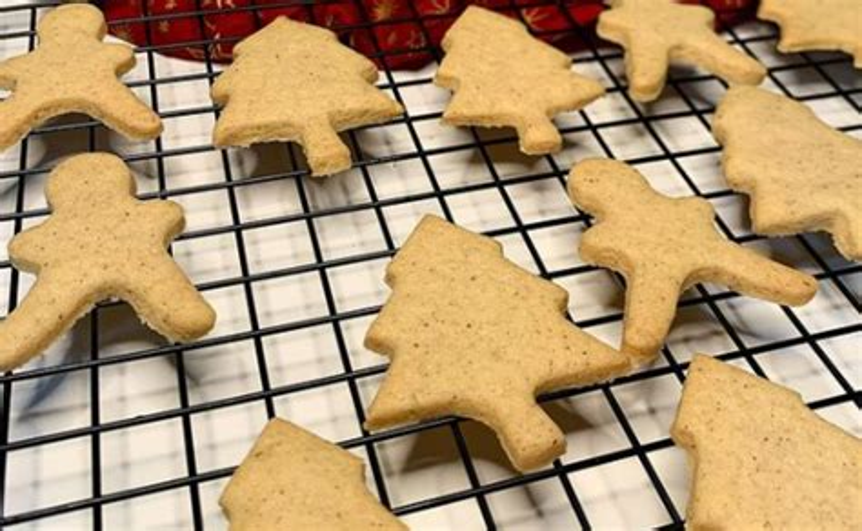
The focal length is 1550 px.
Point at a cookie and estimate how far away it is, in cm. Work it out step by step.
Pixel: (479, 342)
Opposite edges: (388, 270), (564, 439)
Apparent size = √((564 − 388)² + (439 − 270)²) = 244 px
Real size ≈ 6.7 cm
Depth = focal length × real size ÷ apparent size = 1550 × 6.7 ÷ 244 = 42.6 cm
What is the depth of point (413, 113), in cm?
53.8
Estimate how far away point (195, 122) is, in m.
0.53
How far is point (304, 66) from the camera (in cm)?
51.4
